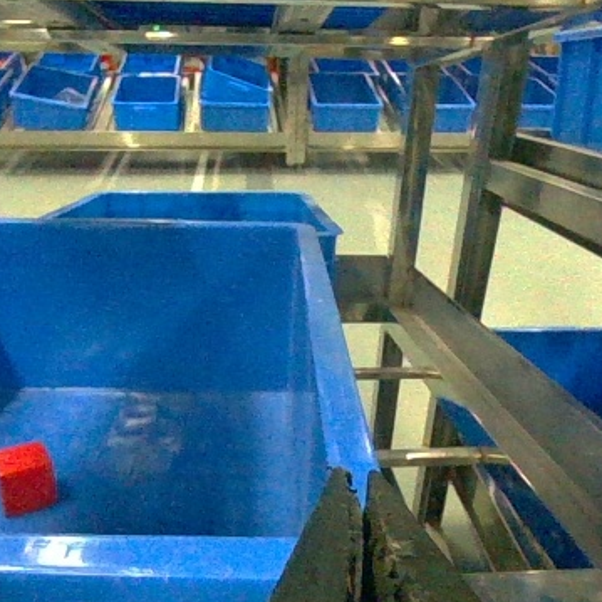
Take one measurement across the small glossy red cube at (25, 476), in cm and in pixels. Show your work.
Physical span ≈ 4.8 cm
Endpoints: (19, 444), (32, 510)
Span in the image = √((32 - 19)² + (510 - 444)²) = 67 px
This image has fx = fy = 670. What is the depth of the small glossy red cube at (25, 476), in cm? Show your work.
Distance from the camera = focal length × physical span / span in the image = 670 × 4.8 / 67 = 48.0 cm
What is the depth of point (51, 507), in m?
0.484
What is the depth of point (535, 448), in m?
0.602
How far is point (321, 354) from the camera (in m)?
0.320
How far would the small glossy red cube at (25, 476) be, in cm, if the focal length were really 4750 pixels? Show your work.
Distance from the camera = focal length × physical span / span in the image = 4750 × 4.8 / 67 = 340.3 cm
